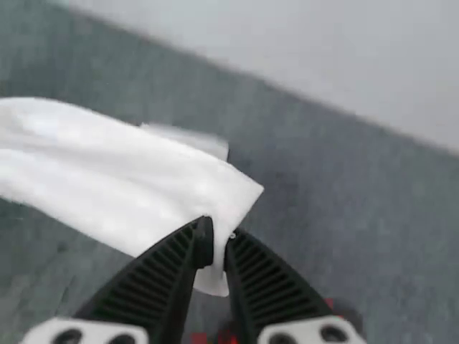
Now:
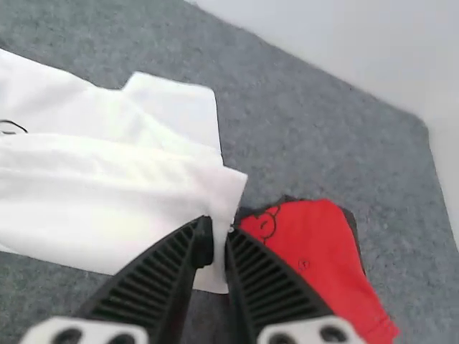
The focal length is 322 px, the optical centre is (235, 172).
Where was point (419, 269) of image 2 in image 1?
out of view
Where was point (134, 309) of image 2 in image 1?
on the gripper
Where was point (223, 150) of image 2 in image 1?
hidden
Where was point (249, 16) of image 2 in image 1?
[255, 63]
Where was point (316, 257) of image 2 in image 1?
out of view
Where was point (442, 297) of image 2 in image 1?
out of view
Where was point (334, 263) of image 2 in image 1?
out of view
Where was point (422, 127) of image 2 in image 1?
out of view
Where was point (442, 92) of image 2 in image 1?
out of view
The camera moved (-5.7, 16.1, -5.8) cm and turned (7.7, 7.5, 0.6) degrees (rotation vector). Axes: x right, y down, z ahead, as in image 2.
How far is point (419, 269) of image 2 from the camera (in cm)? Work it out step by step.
Same point in image 1: out of view, so can't triangulate
Estimated depth ≈ 43.5 cm
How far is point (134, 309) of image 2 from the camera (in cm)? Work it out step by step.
Same point in image 1: it moves with the camera, so can't triangulate
Estimated depth ≈ 8.4 cm
